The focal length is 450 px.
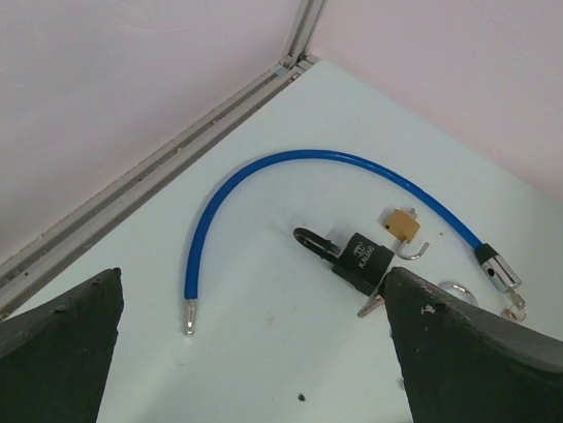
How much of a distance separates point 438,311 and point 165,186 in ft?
1.309

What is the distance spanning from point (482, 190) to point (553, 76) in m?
0.173

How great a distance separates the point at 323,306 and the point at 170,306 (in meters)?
0.150

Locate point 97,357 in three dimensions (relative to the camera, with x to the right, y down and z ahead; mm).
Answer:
(-52, 41, 122)

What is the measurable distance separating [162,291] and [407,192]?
0.349 metres

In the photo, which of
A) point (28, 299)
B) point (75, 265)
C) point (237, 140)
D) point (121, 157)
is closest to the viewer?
point (28, 299)

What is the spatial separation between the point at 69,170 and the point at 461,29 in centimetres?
54.6

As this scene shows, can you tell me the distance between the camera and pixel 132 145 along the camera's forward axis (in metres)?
0.493

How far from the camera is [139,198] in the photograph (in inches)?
18.58

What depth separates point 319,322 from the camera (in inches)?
16.86

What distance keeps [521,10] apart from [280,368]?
543mm

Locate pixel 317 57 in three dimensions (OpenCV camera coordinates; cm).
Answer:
(5.9, -25.8, 75.7)

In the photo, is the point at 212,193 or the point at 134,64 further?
the point at 212,193

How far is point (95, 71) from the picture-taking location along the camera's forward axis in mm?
371

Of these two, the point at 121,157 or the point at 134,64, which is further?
the point at 121,157

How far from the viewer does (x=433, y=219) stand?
0.575 m

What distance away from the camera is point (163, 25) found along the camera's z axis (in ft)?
1.381

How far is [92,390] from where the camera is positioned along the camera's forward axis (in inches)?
4.60

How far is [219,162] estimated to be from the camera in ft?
1.693

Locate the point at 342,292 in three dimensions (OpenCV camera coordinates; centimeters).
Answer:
(6.2, 8.3, 45.9)

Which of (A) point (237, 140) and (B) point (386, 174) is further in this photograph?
(B) point (386, 174)

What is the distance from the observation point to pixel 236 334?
0.391 meters

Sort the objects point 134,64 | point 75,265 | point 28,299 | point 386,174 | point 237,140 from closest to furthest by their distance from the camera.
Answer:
point 28,299, point 75,265, point 134,64, point 237,140, point 386,174
